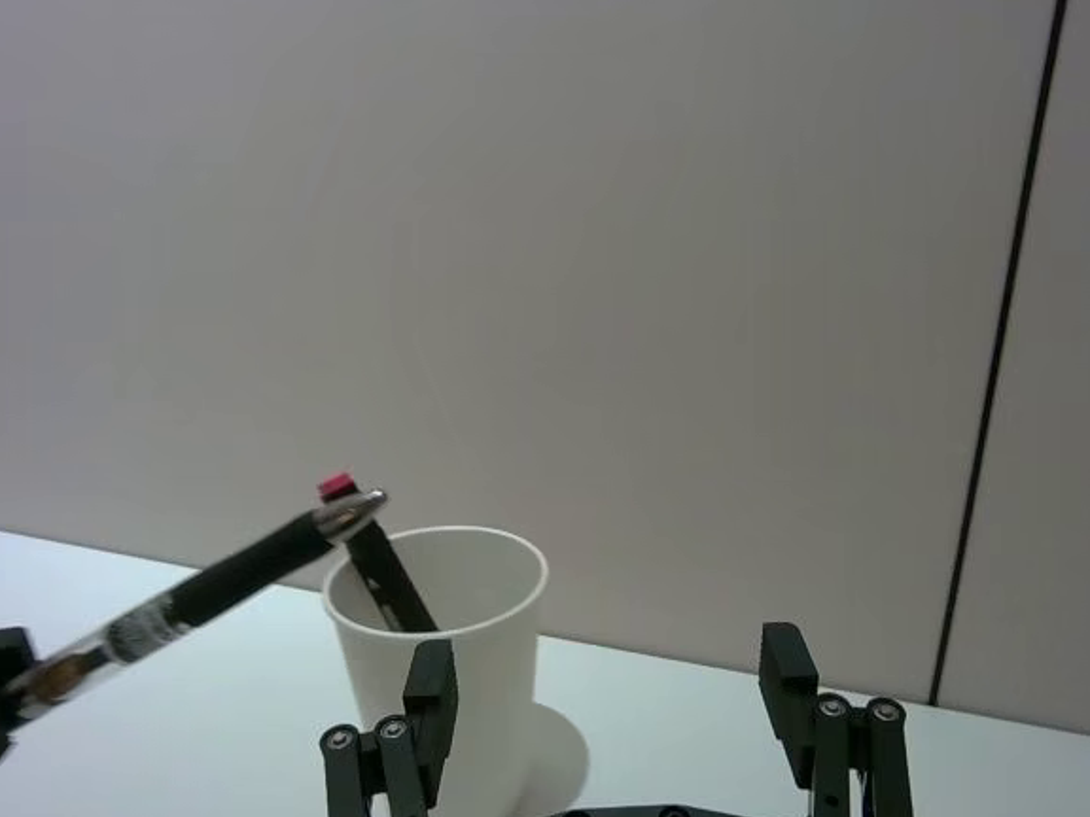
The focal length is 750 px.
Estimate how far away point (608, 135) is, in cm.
34.7
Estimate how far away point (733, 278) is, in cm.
34.9
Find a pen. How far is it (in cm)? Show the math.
Position in the image: (144, 630)
Endpoints: (186, 580), (209, 621)
Size in pixels = √((209 − 186)² + (621 − 580)²) = 47 px
Actual size ≈ 1.1 cm
Depth = focal length × actual size / size in pixels = 750 × 1.1 / 47 = 17.6 cm
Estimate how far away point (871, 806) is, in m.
0.123
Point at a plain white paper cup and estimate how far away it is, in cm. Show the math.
Position in the image: (479, 575)
Endpoints: (418, 531), (508, 814)
Size in pixels = √((508 − 418)² + (814 − 531)²) = 297 px
Actual size ≈ 12.7 cm
Depth = focal length × actual size / size in pixels = 750 × 12.7 / 297 = 32.1 cm
